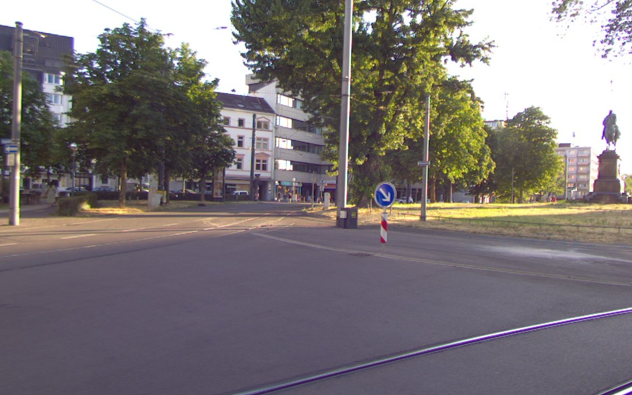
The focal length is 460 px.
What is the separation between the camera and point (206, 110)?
38.8 metres

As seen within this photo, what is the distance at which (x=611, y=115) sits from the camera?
52688 millimetres

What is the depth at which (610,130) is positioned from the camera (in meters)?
53.4

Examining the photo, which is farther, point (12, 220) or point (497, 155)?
point (497, 155)

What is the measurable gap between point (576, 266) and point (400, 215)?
56.1 ft

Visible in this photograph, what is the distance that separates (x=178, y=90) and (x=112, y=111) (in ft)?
18.2

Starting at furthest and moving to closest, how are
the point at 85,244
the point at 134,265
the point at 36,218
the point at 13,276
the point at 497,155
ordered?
1. the point at 497,155
2. the point at 36,218
3. the point at 85,244
4. the point at 134,265
5. the point at 13,276

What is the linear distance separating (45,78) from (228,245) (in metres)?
69.0

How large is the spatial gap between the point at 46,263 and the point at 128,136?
22.1m

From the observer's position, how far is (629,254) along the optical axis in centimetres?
1328

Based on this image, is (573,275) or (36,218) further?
(36,218)

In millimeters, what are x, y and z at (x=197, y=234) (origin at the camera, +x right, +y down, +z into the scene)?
(-3888, 1147, 15080)

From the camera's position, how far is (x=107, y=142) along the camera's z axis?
2531 centimetres

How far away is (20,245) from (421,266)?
30.9 ft

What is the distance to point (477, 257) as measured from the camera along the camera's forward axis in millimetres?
11262

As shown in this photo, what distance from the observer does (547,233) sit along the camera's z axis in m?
20.1

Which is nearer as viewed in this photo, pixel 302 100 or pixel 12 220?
pixel 12 220

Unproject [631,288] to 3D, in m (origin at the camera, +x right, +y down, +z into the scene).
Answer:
(5.58, 1.55, 8.23)

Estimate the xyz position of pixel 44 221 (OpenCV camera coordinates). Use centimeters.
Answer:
(-1124, 94, 1899)

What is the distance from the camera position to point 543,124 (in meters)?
75.6

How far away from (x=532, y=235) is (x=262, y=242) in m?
12.4

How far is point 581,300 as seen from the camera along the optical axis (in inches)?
281

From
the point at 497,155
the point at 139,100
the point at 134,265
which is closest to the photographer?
the point at 134,265
